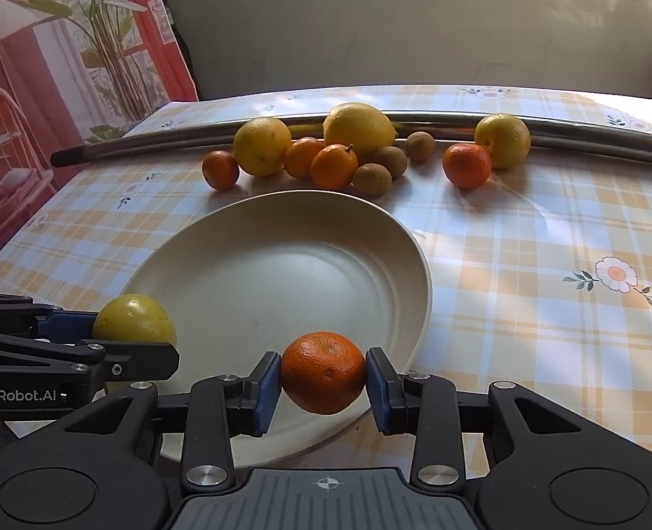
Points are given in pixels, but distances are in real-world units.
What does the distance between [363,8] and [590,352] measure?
145.9cm

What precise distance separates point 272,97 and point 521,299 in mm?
479

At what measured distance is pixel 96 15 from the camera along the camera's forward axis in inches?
28.72

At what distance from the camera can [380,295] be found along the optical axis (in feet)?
0.75

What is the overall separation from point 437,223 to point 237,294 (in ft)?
0.48

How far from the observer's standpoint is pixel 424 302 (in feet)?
0.62

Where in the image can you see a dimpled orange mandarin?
(323, 371)

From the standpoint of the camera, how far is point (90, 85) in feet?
2.60

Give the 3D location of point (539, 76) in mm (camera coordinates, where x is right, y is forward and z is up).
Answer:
(778, 1164, 685)

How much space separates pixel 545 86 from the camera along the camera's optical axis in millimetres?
1179

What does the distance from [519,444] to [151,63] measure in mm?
1165

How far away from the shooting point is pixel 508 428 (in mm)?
68

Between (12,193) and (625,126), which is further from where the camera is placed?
(12,193)

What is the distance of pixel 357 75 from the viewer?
1444 mm

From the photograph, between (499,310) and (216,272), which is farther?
(216,272)

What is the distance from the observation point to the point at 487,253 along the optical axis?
241mm

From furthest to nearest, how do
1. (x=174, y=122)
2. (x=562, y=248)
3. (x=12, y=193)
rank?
1. (x=12, y=193)
2. (x=174, y=122)
3. (x=562, y=248)

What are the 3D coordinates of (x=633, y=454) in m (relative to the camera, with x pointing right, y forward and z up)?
(0.058, 0.051, -0.035)
